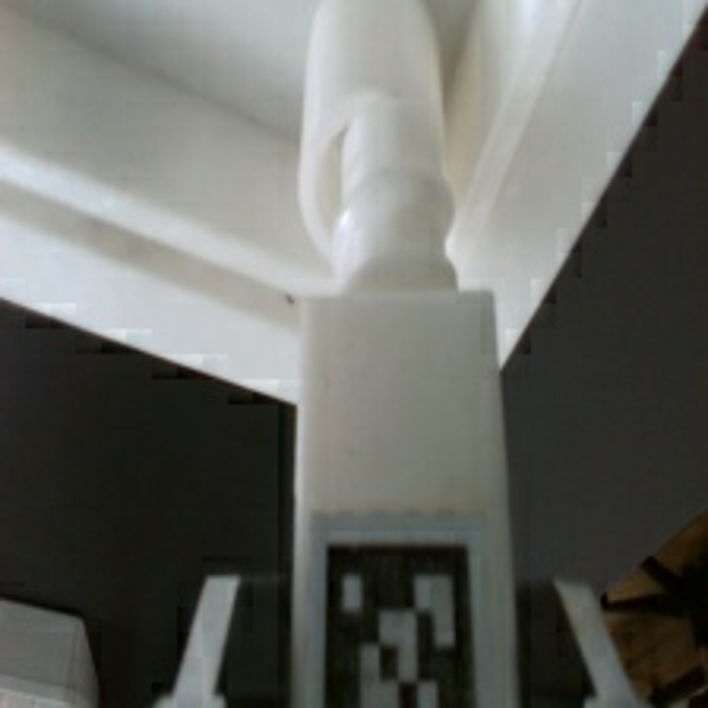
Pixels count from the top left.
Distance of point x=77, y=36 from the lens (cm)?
12 centimeters.
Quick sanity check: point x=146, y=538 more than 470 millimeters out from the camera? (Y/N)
N.
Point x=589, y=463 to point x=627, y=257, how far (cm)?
7 centimeters.
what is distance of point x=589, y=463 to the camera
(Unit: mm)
216 millimeters.
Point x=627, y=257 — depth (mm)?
159 millimeters.
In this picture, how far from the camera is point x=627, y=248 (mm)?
156 millimeters.
